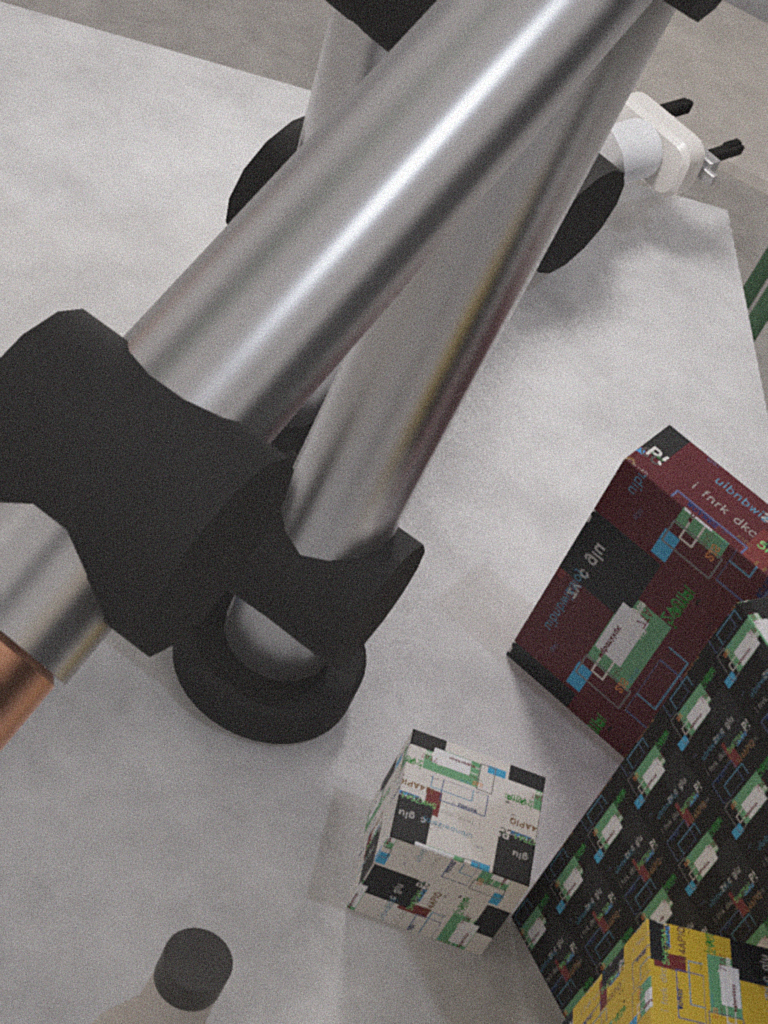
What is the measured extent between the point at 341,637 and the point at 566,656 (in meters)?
0.22

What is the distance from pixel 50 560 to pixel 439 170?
0.728 feet

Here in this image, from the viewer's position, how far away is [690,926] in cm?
102.4

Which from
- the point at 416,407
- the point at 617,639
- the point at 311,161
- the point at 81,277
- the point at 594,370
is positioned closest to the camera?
the point at 311,161

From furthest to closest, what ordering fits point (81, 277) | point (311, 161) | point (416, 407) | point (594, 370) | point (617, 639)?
point (594, 370), point (81, 277), point (617, 639), point (416, 407), point (311, 161)

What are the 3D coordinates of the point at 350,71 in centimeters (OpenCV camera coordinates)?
(-1.9, -25.3, 111.9)

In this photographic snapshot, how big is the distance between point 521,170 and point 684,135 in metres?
0.71

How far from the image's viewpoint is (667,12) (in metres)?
0.90

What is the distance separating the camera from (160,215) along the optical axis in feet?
4.94

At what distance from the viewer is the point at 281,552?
111.8 centimetres

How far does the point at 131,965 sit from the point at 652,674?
38.3 cm

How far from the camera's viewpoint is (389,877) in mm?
1108

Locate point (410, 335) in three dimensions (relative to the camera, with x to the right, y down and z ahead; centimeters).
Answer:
(1.4, -9.2, 101.2)

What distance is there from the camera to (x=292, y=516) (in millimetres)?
1110

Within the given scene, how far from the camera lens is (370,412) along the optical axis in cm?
104.7

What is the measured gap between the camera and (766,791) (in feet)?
3.15

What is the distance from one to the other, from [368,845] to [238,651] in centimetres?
14.3

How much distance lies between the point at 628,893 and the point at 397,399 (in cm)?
29.9

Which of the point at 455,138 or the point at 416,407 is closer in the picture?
the point at 455,138

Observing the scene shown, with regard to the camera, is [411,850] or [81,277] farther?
[81,277]

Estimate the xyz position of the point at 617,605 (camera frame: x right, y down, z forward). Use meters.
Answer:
(0.148, 0.059, 1.232)

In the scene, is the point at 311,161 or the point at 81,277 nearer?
the point at 311,161

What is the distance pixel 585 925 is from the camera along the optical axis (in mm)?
1105
